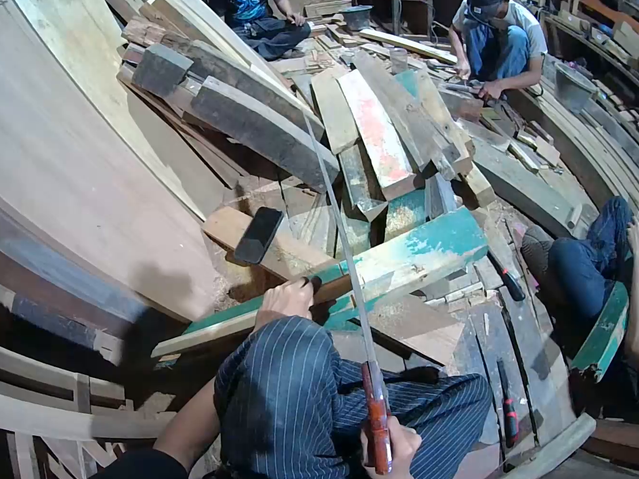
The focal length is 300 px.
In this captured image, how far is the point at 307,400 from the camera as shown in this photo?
0.286 meters

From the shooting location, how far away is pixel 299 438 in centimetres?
29.8

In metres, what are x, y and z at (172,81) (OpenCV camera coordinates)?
(-0.365, -0.408, 0.603)

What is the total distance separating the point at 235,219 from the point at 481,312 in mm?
743

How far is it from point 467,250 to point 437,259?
65 millimetres

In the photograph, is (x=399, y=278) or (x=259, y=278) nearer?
(x=399, y=278)

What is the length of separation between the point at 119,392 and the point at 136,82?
0.801 metres

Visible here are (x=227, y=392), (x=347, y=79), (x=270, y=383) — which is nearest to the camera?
(x=270, y=383)

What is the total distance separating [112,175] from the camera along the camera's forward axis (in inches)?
18.92

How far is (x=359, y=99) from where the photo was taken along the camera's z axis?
39.11 inches

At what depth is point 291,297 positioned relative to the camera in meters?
0.433

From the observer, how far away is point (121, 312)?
60.8cm

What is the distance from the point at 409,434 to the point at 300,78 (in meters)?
1.515

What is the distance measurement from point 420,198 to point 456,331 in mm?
318

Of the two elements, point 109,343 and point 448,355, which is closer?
point 448,355

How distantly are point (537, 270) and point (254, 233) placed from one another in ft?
2.816

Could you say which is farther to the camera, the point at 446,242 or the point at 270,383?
the point at 446,242

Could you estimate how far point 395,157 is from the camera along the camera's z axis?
2.359ft

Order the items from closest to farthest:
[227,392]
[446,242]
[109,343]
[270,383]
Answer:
[270,383], [227,392], [446,242], [109,343]

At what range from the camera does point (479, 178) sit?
2.479 ft

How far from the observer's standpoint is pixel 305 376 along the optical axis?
0.279 m

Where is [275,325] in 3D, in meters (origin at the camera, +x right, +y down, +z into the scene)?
(-0.049, 0.099, 0.324)

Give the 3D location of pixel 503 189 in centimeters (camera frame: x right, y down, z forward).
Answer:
(65.3, -17.1, 88.1)
